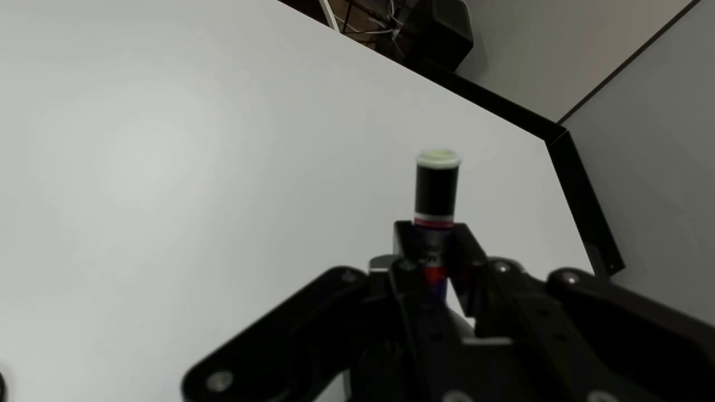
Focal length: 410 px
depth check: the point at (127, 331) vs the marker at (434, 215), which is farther point at (127, 331)
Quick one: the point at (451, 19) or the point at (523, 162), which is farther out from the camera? point at (451, 19)
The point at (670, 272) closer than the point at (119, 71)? no
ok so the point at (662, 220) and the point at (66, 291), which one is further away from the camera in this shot point at (662, 220)
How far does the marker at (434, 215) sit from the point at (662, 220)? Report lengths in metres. 0.906
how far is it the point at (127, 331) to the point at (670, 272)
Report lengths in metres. 0.914
